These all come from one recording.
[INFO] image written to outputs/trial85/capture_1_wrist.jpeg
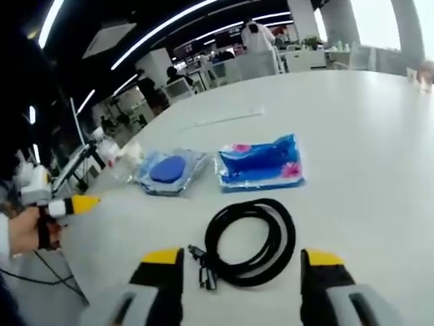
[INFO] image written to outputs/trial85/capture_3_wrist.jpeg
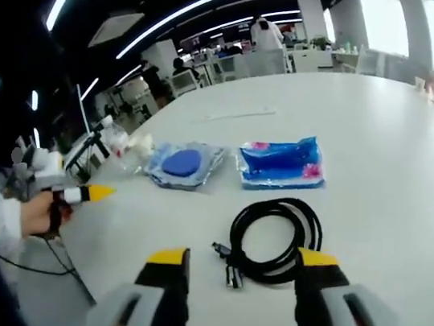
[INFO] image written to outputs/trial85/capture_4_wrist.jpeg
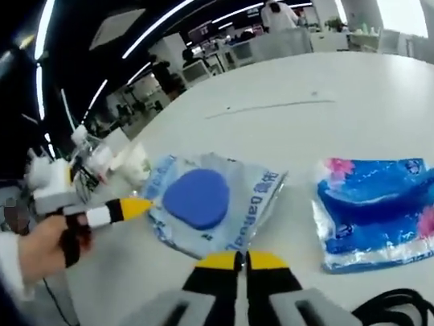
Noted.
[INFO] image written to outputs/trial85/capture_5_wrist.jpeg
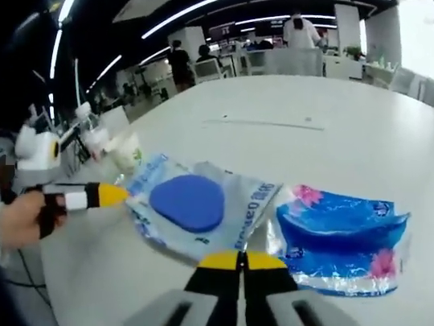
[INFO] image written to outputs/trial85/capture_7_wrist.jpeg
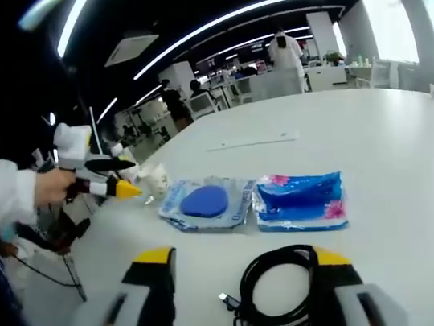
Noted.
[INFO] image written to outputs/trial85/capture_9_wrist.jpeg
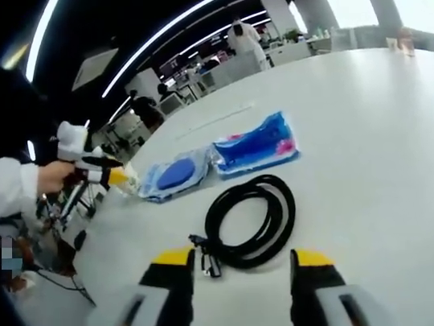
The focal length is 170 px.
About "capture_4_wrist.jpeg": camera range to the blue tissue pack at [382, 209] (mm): 77
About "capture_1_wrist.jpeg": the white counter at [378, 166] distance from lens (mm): 168
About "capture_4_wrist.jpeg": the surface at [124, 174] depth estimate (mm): 240
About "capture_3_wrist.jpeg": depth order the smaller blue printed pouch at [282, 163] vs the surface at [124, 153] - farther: surface at [124, 153]
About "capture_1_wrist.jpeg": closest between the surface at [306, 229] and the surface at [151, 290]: surface at [151, 290]
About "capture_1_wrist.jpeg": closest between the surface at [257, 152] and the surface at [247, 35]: surface at [257, 152]
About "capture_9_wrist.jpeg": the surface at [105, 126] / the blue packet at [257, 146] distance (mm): 6250
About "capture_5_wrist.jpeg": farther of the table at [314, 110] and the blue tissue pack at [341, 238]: table
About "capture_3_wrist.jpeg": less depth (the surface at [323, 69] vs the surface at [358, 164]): surface at [358, 164]
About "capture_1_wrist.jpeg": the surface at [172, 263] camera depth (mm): 85
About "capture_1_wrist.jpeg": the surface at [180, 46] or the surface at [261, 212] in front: surface at [261, 212]
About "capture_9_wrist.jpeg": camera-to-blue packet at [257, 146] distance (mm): 260
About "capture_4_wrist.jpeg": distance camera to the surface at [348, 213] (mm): 94
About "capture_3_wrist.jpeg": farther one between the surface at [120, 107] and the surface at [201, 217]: surface at [120, 107]
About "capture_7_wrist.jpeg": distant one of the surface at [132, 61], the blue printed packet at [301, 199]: surface at [132, 61]
